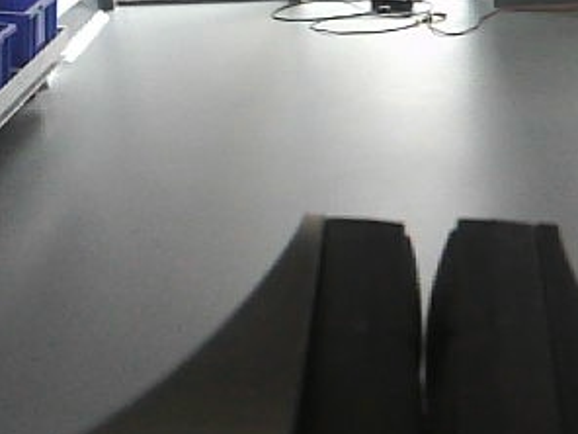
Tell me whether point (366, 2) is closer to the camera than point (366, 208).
No.
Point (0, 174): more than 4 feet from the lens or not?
Yes.
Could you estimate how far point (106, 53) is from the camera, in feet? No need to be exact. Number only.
12
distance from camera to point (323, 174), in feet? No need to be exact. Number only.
8
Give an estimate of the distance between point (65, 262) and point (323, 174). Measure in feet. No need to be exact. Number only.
2
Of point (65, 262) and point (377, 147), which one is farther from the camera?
point (377, 147)
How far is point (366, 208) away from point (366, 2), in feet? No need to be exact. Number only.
6
